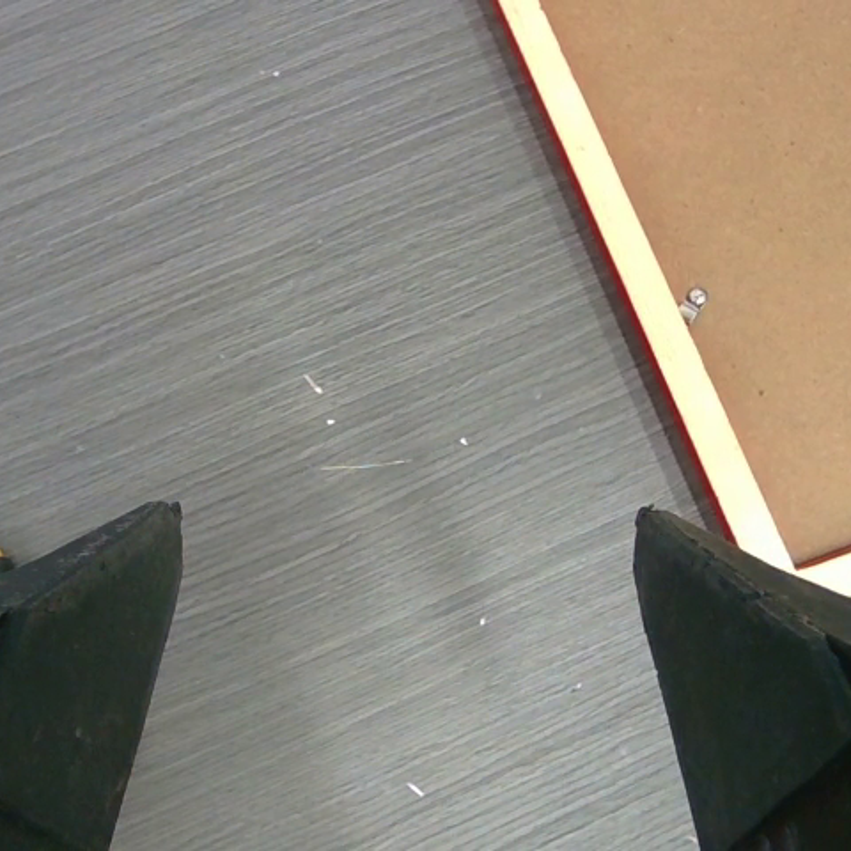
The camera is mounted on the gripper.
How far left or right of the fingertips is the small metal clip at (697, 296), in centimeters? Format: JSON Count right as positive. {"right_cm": 12.2}
